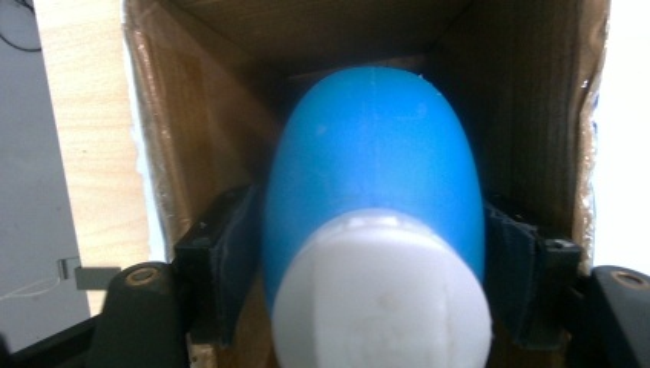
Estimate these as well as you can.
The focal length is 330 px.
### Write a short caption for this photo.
Gripper reaching for an item in a box

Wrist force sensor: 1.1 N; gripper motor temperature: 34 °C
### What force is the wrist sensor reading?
1.1 N

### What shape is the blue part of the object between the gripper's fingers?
It is a smooth, rounded oval shape.

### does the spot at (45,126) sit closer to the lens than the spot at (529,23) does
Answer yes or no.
no

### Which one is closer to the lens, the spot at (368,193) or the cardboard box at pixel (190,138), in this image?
the spot at (368,193)

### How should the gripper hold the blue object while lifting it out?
Grip it firmly but gently on both sides and lift it straight up so it clears the box walls.

